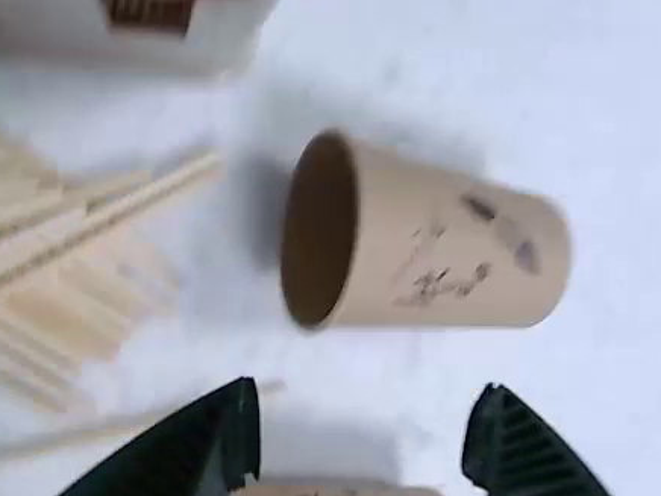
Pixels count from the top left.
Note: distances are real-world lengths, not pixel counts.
> Based on this photo, what's the distance between point [620, 52] and point [303, 452]? A rough figure will do.
approx. 22 centimetres
> Along the viewing direction, how far away is point [538, 176]? A rough figure will do.
approx. 30 centimetres
> how far point [9, 387] from point [272, 367]
A rough figure will do.
approx. 10 centimetres
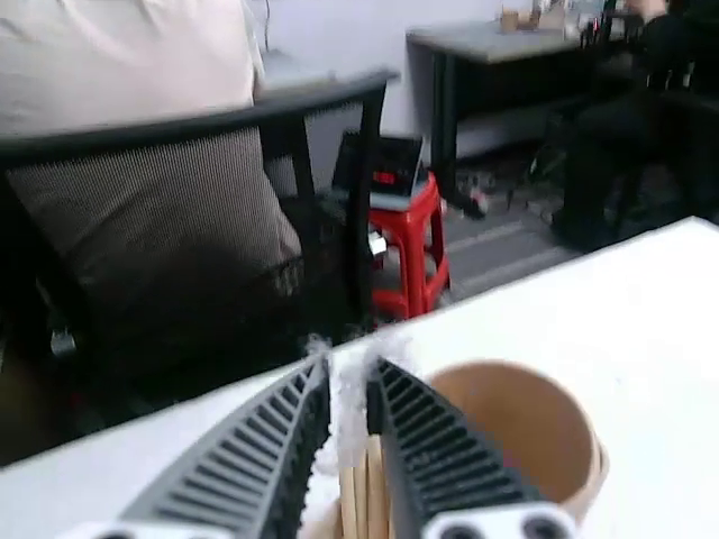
> Based on this photo, what's the distance between point [576, 297] and point [494, 474]? A rough figure will do.
approx. 46 centimetres
> Along the viewing direction, how far away is point [44, 515]? A rough figure will do.
approx. 36 centimetres
> how far point [44, 515] from point [238, 451]
A rough figure will do.
approx. 37 centimetres
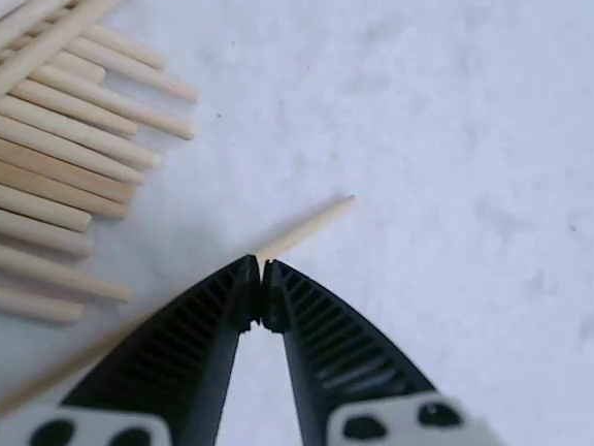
> Based on this photo, what's the distance between the stray chopstick at [301, 228] and point [133, 173]? A rough figure will do.
approx. 5 centimetres
> Along the viewing direction, how far away is the stray chopstick at [301, 228]? A rough figure will do.
approx. 14 centimetres
> how far point [391, 329] from point [241, 298]
A rough figure will do.
approx. 6 centimetres
